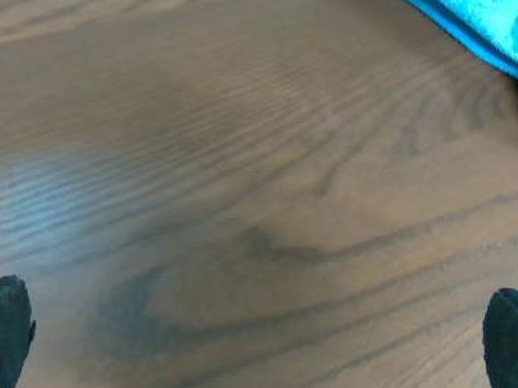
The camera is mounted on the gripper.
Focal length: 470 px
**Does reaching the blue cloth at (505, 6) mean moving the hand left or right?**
It's right for the blue cloth at (505, 6).

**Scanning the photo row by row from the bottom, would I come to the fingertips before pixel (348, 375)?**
No.

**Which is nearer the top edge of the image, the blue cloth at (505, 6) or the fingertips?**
The blue cloth at (505, 6) is nearer the top of the image than the fingertips.

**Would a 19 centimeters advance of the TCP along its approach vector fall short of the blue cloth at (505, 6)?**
yes

